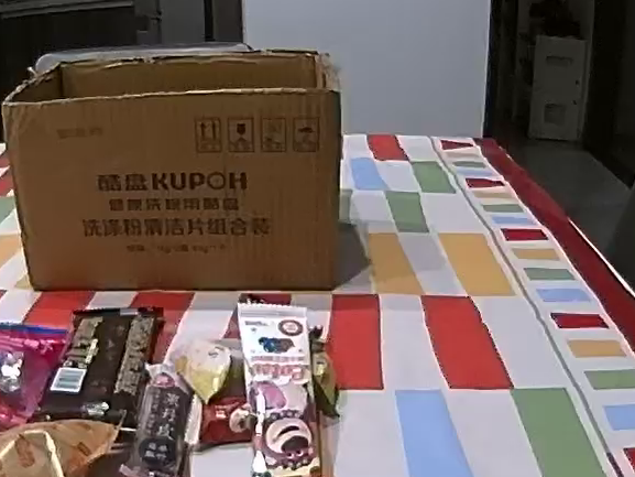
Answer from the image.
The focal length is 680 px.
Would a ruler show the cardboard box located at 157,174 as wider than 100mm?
Yes.
